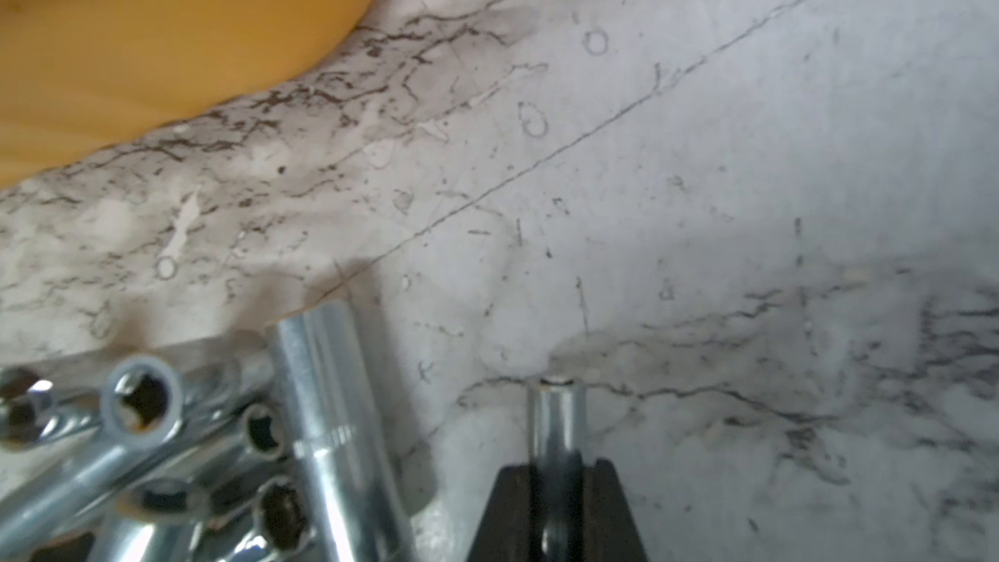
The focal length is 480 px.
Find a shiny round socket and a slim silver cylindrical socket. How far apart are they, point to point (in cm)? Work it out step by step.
Shiny round socket: at (141, 394), depth: about 9.0 cm
Slim silver cylindrical socket: at (314, 340), depth: about 9.9 cm
Gap across the image: about 2.9 cm
Depth gap = 9.9 - 9.0 = 0.9 cm
Total distance = sqrt(gap across the image^2 + depth gap^2) = sqrt(2.9^2 + 0.9^2) = 3.0 cm
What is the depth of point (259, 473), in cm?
10.4
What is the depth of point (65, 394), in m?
0.098
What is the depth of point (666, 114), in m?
0.107
